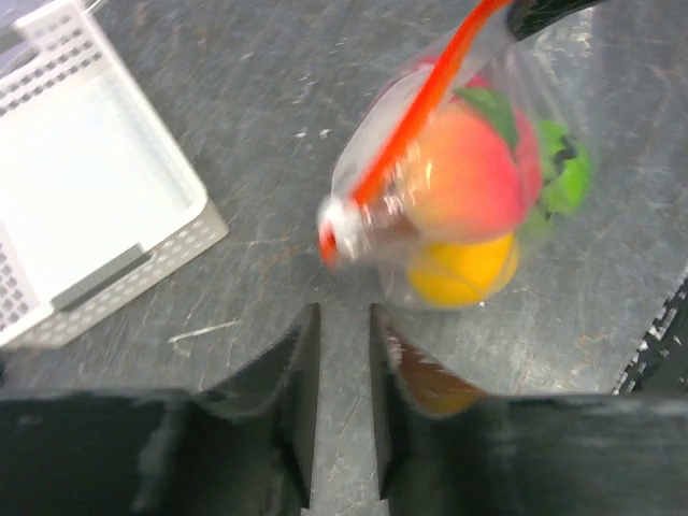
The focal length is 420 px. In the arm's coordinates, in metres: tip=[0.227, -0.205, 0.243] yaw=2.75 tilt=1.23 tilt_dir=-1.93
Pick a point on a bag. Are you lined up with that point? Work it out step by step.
Bag: at (464, 166)
Where the gripper would land if it went straight down: (372, 368)
Offset right in the picture ≈ 0.056 m
Offset up in the picture ≈ 0.077 m
Picture right, in the arm's axes = (cos(yaw), sin(yaw)) = (cos(2.75), sin(2.75)) = (-0.924, 0.382)
Picture up, in the arm's axes = (-sin(yaw), cos(yaw)) = (-0.382, -0.924)
Move = offset right · picture right + offset up · picture up = 0.056 · (-0.924, 0.382) + 0.077 · (-0.382, -0.924) = (-0.081, -0.050) m
Goal = tip + move = (0.227, -0.205) + (-0.081, -0.050) = (0.146, -0.255) m
Distance to move = √((-0.081)² + (-0.050)²) = 0.095 m
Lined up (within 0.02 m)? 0.095 ≥ 0.02, so no
